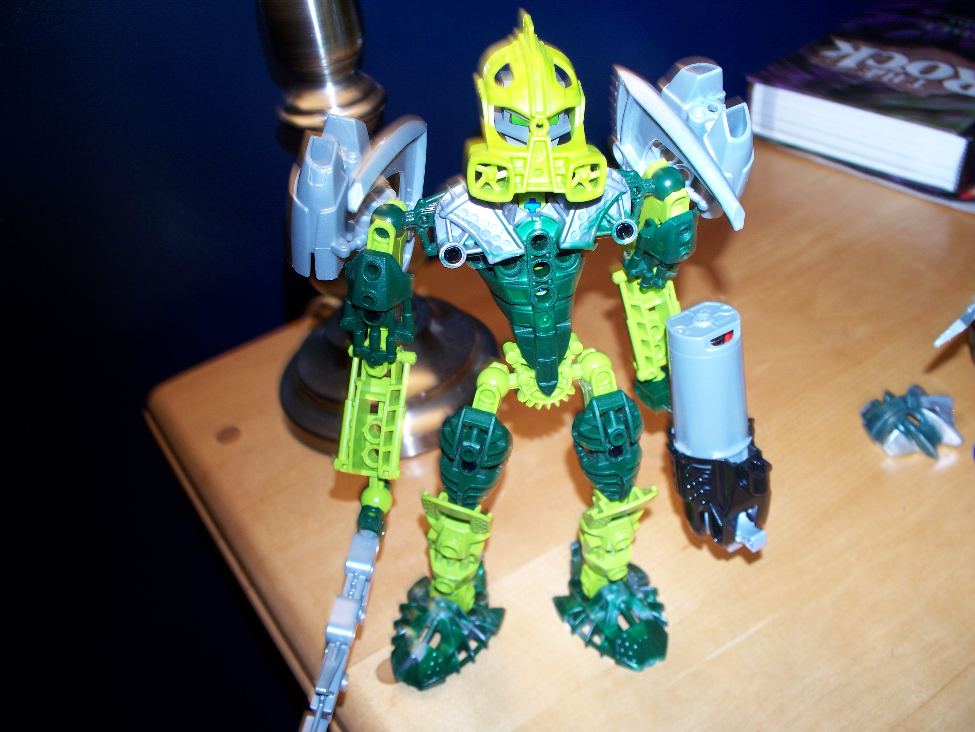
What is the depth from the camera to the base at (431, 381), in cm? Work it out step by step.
Edges: (293, 356), (499, 356)
Physical size across the view: about 10.4 cm
Apparent size = 499 - 293 = 206 px
Focal length: about 1010 px
Depth = focal length * physical size / apparent size = 1010 * 10.4 / 206 = 51.0 cm
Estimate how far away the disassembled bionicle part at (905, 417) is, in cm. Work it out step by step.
Edges: (862, 421), (953, 421)
Physical size across the view: about 4.1 cm
Apparent size = 953 - 862 = 91 px
Depth = focal length * physical size / apparent size = 1010 * 4.1 / 91 = 45.5 cm
